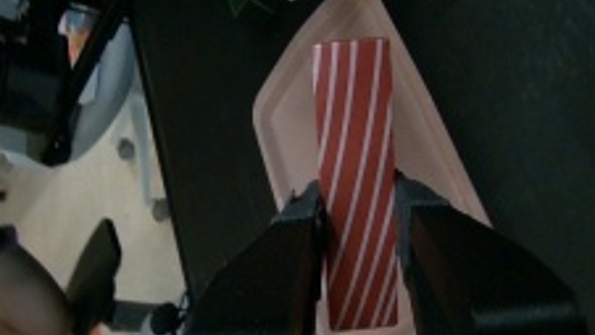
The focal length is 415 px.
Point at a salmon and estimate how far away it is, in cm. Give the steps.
Pixel: (356, 175)
Opposite edges: (320, 185), (394, 183)
Apparent size = √((394 - 320)² + (185 - 183)²) = 74 px
Real size ≈ 2.2 cm
Depth = focal length · real size / apparent size = 415 · 2.2 / 74 = 12.3 cm
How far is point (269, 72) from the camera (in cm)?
37.3
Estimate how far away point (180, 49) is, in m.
0.47
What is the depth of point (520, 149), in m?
0.24
